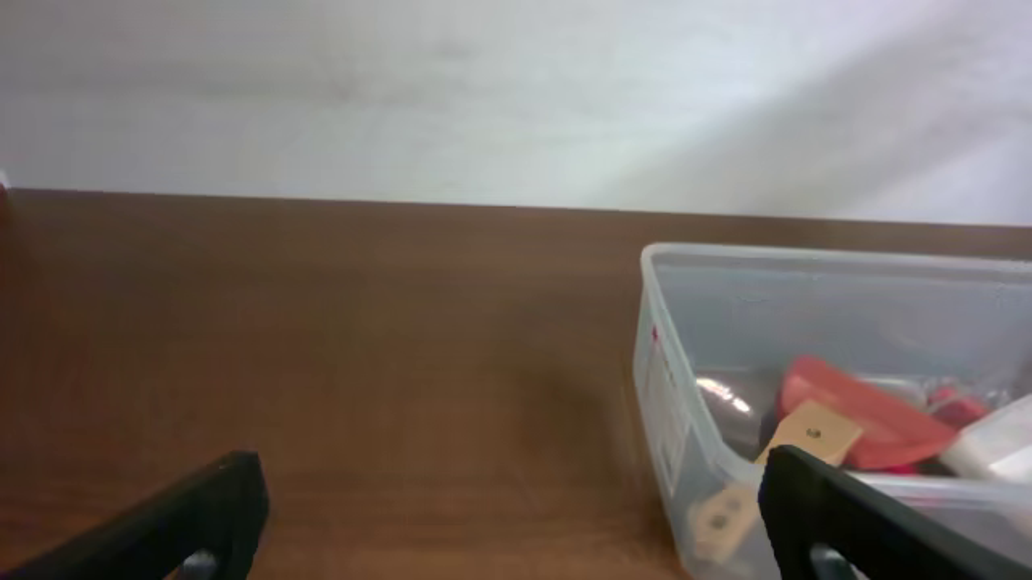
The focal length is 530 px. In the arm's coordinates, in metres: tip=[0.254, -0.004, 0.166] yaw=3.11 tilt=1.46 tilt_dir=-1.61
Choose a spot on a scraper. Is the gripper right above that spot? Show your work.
Scraper: at (855, 410)
Spot straight below the gripper: below the image
Offset right in the image ≈ 0.220 m
Offset up in the image ≈ 0.171 m
Image right, in the arm's axes = (cos(yaw), sin(yaw)) = (cos(3.11), sin(3.11)) = (-1.000, 0.032)
Image up, in the arm's axes = (-sin(yaw), cos(yaw)) = (-0.032, -1.000)
Move = offset right × image right + offset up × image up = 0.220 × (-1.000, 0.032) + 0.171 × (-0.032, -1.000) = (-0.225, -0.164) m
Target = tip + move = (0.254, -0.004) + (-0.225, -0.164) = (0.029, -0.168) m
Distance to move = √((-0.225)² + (-0.164)²) = 0.278 m
Lined up (within 0.02 m)? 0.278 ≥ 0.02, so no
